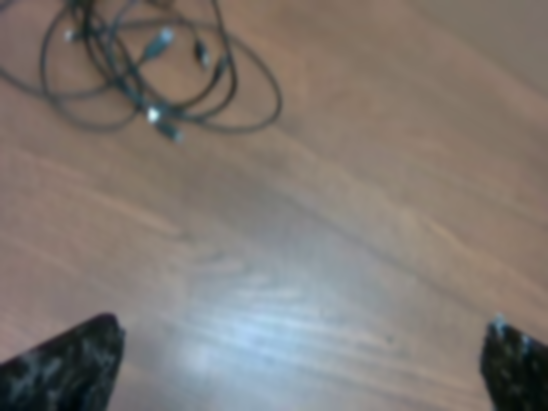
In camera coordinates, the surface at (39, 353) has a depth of 7.4 cm.
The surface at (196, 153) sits 40.4 cm from the camera.
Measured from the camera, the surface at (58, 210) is 34.9 cm away.
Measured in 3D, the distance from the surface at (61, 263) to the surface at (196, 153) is 16.1 cm.
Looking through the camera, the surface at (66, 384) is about 7.9 cm away.
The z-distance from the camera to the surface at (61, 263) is 33.4 cm.
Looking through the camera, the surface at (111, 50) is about 42.5 cm away.
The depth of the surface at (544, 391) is 6.8 cm.
